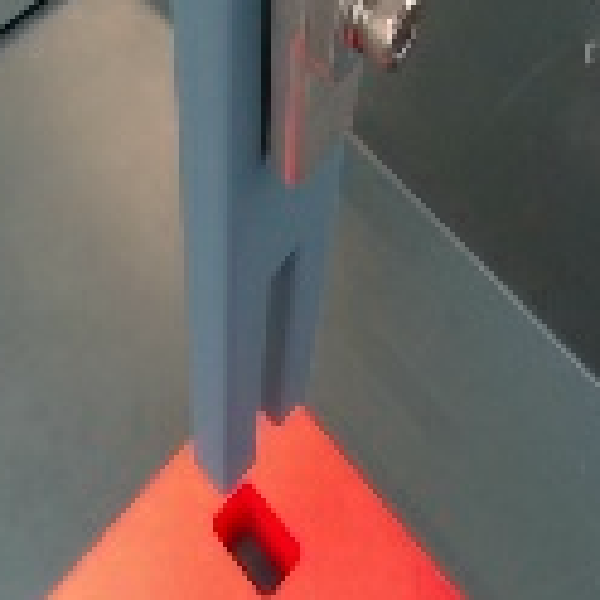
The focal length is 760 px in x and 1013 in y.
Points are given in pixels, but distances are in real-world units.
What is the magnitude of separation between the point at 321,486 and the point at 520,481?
124 mm

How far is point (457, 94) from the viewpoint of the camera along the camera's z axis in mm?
435

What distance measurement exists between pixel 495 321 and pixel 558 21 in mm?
133

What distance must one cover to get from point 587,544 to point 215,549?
0.640 ft

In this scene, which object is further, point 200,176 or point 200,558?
point 200,558

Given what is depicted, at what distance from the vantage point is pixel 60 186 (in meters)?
0.458

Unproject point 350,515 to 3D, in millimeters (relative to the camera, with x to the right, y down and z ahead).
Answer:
(22, 71, 340)

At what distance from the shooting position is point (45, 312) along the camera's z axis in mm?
421

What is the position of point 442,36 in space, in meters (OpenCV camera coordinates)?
(0.079, -0.111, 0.427)

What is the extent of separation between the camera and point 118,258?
44.1cm

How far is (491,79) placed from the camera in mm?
417

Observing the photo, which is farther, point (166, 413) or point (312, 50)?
point (166, 413)

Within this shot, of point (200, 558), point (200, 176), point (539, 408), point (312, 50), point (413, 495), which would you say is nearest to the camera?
point (312, 50)

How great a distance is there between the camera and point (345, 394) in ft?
1.379

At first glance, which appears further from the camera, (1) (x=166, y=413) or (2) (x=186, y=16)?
(1) (x=166, y=413)

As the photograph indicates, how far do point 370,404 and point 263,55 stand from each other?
0.305 m

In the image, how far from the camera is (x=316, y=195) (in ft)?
0.560

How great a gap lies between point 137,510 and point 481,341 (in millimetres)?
214

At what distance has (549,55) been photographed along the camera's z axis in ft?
1.282

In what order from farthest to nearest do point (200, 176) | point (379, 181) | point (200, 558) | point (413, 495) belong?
point (379, 181) > point (413, 495) > point (200, 558) > point (200, 176)

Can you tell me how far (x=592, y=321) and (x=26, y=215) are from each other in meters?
0.329

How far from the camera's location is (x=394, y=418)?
418 millimetres

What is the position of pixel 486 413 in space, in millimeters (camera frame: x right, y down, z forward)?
(100, 46, 425)
